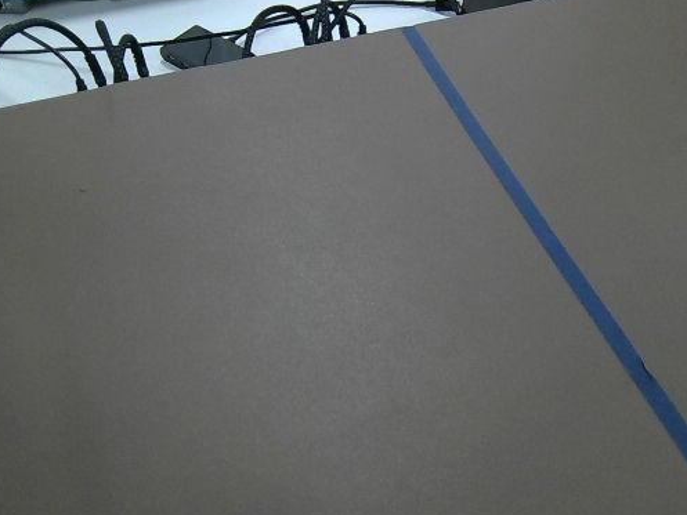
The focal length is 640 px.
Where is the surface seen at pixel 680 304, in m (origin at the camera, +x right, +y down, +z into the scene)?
(0.162, 0.023, 0.303)

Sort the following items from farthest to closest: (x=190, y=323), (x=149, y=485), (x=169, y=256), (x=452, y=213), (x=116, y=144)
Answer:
1. (x=116, y=144)
2. (x=452, y=213)
3. (x=169, y=256)
4. (x=190, y=323)
5. (x=149, y=485)

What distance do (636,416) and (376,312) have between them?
0.397 feet

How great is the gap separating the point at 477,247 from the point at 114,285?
0.177m

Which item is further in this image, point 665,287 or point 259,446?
point 665,287

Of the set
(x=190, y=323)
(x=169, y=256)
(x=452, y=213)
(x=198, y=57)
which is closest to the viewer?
(x=190, y=323)

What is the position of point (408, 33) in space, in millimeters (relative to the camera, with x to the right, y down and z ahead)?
(43, -149, 429)

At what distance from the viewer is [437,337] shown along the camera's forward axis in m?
0.289

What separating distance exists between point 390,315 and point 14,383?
0.164m

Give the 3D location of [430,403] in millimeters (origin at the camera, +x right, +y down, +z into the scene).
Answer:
(37, 62, 269)

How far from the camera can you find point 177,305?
0.295m

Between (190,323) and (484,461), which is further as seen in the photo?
(190,323)

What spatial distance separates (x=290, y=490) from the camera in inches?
9.68

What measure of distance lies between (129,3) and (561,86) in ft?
1.410

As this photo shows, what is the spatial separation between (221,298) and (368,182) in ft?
0.341

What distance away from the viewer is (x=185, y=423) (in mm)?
261

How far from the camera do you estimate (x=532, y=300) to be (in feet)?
0.994

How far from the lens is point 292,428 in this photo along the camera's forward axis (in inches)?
10.29

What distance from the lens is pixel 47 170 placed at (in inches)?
13.55

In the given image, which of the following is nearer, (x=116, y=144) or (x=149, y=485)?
(x=149, y=485)

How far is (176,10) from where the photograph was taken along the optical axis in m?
0.620

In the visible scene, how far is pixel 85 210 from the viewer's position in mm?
328

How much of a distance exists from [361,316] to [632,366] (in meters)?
0.124
